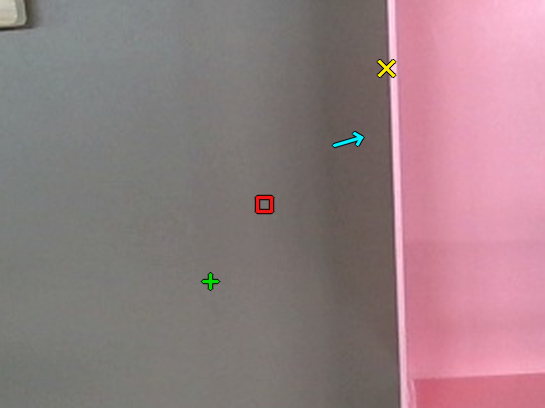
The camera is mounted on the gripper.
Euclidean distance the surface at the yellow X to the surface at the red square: 130 millimeters
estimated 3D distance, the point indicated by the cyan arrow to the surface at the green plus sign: 154 millimeters
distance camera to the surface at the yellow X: 520 millimeters
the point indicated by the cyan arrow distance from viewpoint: 531 millimeters
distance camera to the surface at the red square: 546 millimeters
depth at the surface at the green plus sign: 560 millimeters
